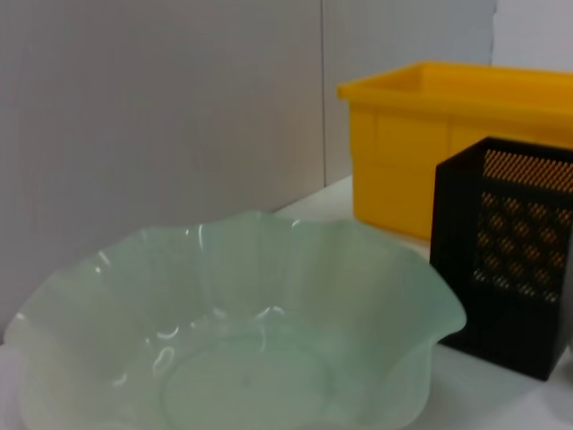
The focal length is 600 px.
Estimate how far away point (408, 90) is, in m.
0.546
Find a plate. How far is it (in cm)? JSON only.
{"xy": [228, 339], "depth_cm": 36.1}
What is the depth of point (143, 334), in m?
0.350
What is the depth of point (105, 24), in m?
0.380
